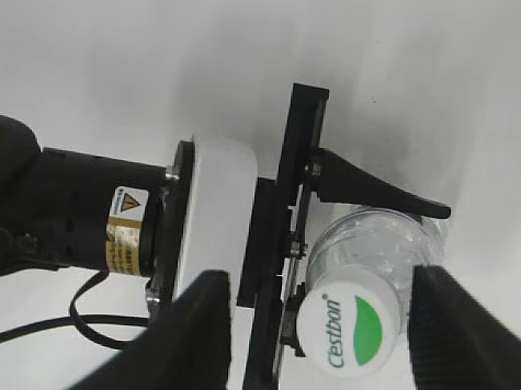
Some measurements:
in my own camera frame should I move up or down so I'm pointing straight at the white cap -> Down.
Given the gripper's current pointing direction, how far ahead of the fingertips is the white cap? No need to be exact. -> 28 mm.
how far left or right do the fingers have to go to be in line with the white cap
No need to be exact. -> 9 mm right.
